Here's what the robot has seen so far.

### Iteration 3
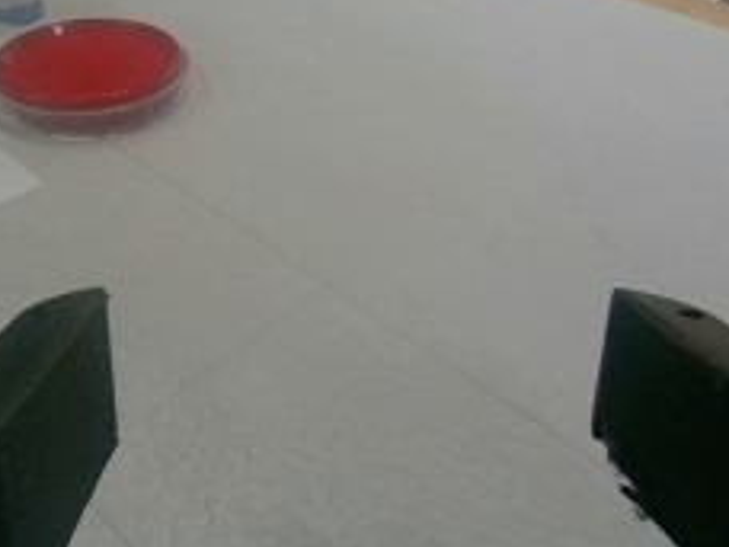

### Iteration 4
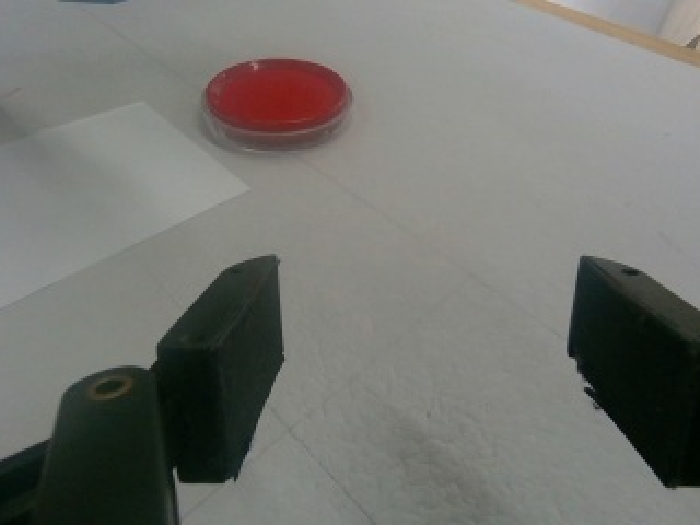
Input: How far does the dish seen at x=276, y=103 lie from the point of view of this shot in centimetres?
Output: ~25.2 cm.
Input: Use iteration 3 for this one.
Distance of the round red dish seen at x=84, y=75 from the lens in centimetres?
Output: ~26.5 cm.
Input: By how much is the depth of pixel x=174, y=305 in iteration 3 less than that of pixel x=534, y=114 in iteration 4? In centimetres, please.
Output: 8.4 cm.
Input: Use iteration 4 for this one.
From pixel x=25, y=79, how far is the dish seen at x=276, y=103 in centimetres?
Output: ~15.7 cm.
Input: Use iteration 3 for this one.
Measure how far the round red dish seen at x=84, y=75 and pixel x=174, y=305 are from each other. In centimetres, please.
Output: ~12.5 cm.
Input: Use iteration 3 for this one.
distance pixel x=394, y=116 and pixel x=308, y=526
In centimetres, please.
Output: ~18.5 cm.
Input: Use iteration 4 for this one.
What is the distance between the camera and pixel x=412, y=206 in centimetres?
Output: ~21.6 cm.
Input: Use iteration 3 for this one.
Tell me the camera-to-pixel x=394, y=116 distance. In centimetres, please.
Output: ~28.9 cm.
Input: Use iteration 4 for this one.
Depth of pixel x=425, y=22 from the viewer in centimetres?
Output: ~37.3 cm.
